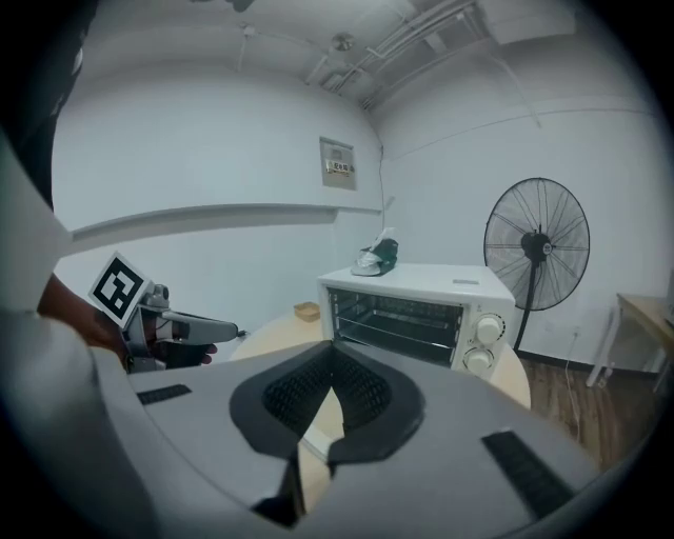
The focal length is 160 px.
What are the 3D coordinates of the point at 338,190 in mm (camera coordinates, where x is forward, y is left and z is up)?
(1540, -45, 770)

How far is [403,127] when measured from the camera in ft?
4.86

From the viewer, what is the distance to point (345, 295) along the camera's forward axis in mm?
485

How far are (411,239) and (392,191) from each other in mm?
653

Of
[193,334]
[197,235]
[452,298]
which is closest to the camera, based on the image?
[193,334]

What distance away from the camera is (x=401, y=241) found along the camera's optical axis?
70.29 inches

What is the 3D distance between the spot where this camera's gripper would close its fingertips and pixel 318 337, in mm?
539

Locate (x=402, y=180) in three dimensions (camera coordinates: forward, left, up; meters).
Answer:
(1.656, -0.806, 0.994)

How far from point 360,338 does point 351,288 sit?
0.17m

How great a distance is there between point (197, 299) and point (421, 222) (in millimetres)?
2237

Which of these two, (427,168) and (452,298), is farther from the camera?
(427,168)

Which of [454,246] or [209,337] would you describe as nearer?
[209,337]

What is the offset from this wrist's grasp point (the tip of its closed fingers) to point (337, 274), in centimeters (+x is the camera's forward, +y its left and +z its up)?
(33.0, -1.6, 2.8)

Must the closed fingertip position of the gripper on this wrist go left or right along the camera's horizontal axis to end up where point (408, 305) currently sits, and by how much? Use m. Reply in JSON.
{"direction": "right", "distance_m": 0.265}

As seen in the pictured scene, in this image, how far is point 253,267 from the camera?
1291mm

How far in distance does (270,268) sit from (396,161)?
1896 millimetres

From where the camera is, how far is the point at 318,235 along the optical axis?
161.8cm

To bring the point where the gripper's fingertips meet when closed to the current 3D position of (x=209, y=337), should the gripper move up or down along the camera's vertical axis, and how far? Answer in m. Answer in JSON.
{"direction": "down", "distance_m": 0.037}

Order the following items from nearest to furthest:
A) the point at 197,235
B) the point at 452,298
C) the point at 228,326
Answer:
the point at 228,326 → the point at 452,298 → the point at 197,235

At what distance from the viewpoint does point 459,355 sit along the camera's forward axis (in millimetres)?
212

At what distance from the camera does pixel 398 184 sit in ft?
5.62

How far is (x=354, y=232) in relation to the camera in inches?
69.12

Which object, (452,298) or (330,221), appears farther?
(330,221)

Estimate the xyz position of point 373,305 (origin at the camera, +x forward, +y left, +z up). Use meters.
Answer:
(0.606, -0.154, -0.161)

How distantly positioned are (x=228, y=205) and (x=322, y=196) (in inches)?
32.93

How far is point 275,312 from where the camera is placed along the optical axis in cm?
142.1

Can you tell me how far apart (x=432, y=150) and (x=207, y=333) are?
210.2 centimetres
